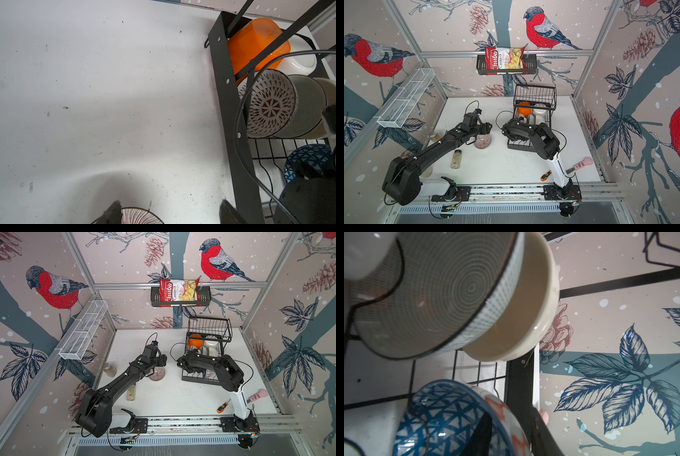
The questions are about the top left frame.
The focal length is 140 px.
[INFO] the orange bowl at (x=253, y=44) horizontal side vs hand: right
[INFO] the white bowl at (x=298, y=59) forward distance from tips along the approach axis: 10.6 inches
